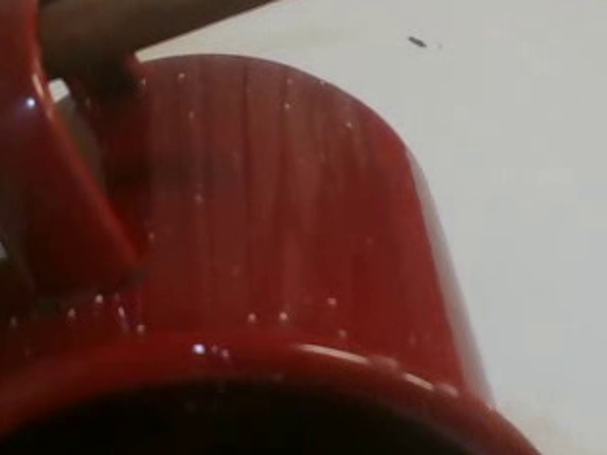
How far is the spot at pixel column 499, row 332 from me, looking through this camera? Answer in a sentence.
The depth is 34.0 cm.
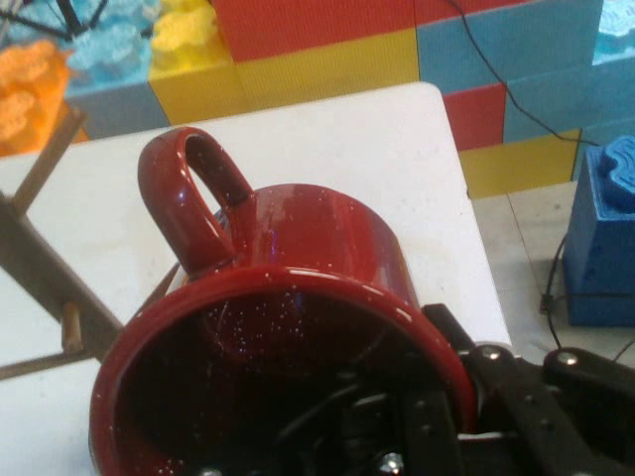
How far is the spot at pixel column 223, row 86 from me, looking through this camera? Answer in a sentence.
The depth is 100.9 cm.
